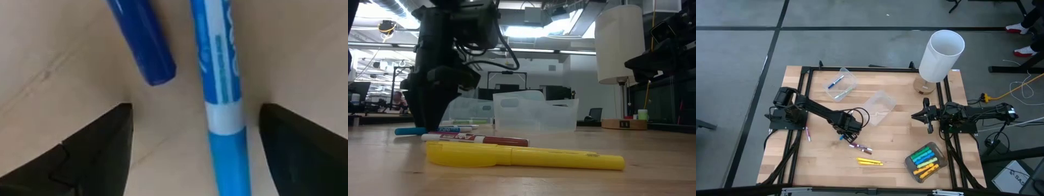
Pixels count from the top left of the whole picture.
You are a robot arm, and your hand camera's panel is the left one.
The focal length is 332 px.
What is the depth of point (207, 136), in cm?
11.2
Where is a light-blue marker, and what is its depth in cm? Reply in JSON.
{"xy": [213, 26], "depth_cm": 8.8}
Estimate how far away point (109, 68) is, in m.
0.10
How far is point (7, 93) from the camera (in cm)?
11.0
